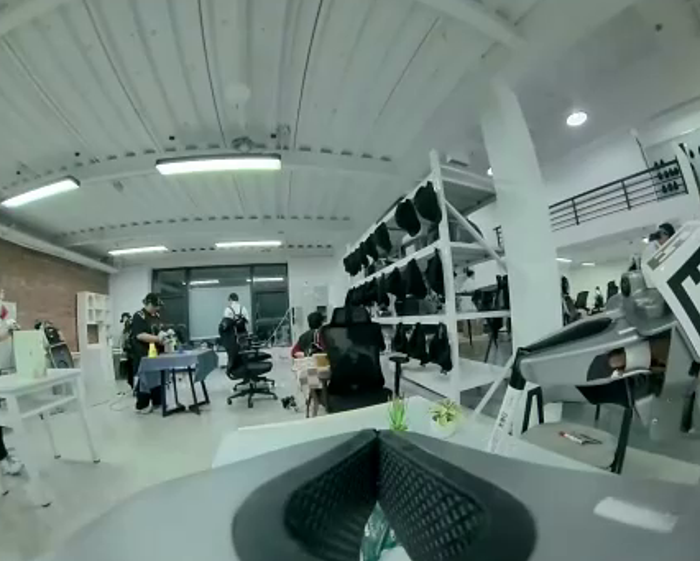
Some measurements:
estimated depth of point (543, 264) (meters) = 1.197
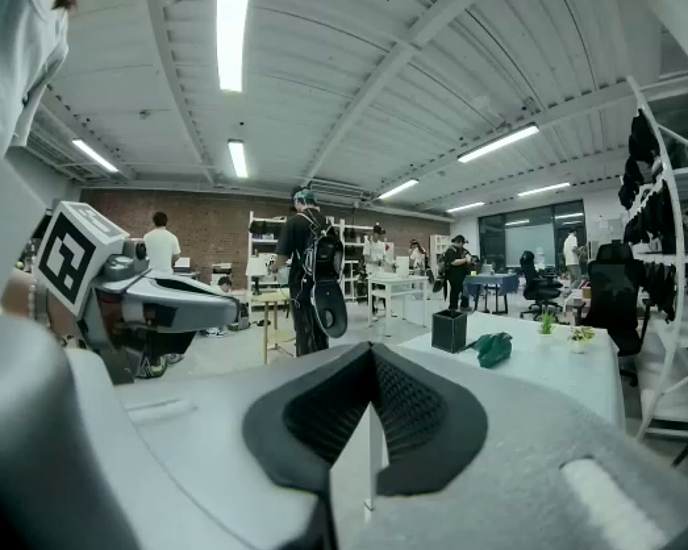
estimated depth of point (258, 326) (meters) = 3.032
